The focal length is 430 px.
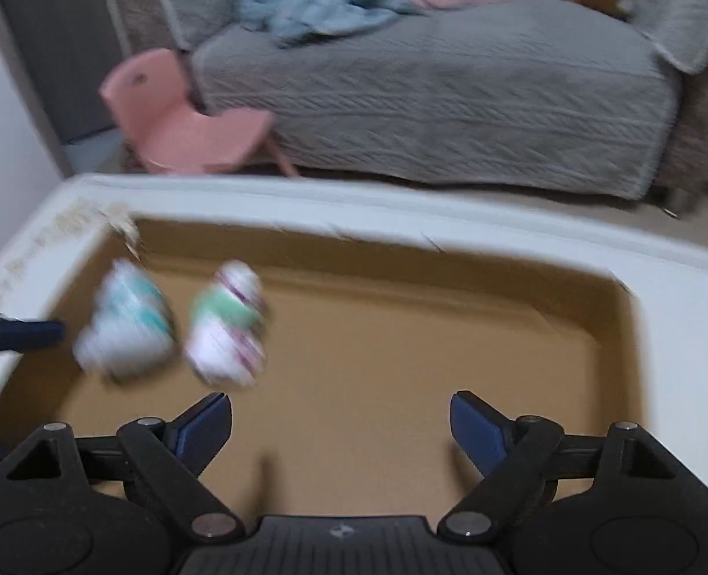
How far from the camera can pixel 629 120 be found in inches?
30.65

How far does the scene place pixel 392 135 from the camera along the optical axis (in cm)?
102.6

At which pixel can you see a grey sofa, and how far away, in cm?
(431, 78), 88.0 cm

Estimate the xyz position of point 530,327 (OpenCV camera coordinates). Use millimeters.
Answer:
(106, 23, 243)

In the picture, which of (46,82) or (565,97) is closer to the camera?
(565,97)

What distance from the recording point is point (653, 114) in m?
0.746

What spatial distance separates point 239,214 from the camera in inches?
13.84

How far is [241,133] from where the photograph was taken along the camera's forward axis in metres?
0.973

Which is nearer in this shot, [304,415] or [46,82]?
[304,415]

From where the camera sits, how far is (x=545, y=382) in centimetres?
21.8

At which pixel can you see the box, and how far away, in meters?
(628, 345), 0.183 meters

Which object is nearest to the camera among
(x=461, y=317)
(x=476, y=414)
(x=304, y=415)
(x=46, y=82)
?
(x=476, y=414)

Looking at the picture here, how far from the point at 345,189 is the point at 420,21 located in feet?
2.688

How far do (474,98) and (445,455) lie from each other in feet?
2.905

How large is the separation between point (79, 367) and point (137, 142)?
801 millimetres

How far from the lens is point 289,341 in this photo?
0.831ft

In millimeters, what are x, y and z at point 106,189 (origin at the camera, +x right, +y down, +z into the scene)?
(-279, -113, 424)

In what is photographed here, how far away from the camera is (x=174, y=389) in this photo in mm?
238

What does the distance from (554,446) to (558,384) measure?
154 millimetres
